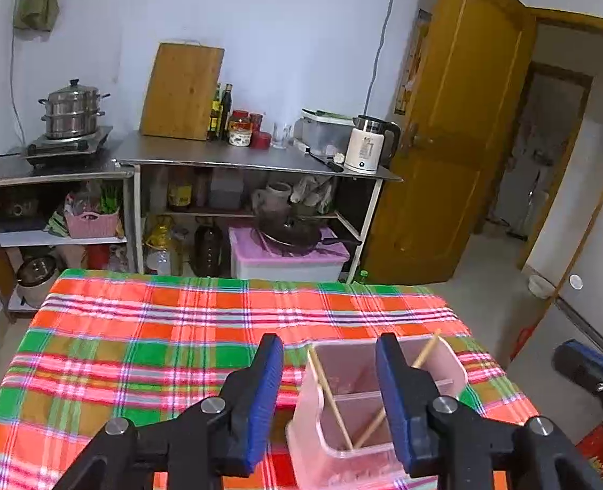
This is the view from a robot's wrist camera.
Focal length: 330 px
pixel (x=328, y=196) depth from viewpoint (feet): 5.7
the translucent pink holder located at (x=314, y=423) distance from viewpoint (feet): 0.8
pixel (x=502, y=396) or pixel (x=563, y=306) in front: pixel (x=502, y=396)
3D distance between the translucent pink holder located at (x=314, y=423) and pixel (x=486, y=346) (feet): 5.8
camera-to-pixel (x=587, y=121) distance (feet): 6.1
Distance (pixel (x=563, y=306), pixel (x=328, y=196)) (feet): 4.1
